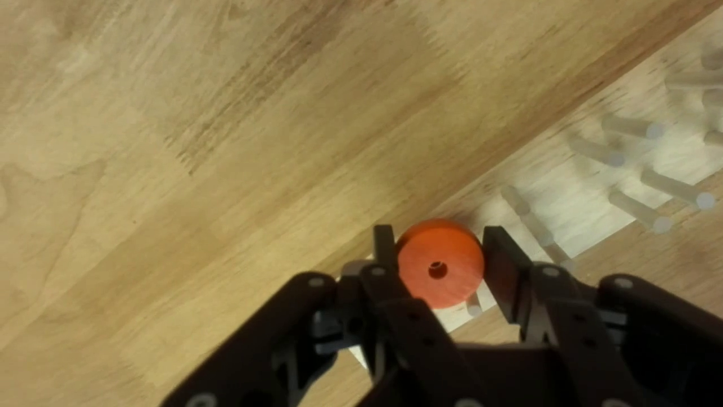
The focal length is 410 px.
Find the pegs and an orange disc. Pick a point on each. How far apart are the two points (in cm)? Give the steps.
Pegs: pixel (674, 190), depth ≈ 14.9 cm
Orange disc: pixel (454, 259), depth ≈ 15.9 cm
Difference in the image plane ≈ 8.1 cm
Depth difference = 15.9 - 14.9 = 1.0 cm
Total distance = sqrt(difference in the image plane^2 + depth difference^2) = sqrt(8.1^2 + 1.0^2) = 8.2 cm
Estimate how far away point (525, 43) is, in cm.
17.5
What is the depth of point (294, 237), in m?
0.21
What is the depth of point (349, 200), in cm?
20.3
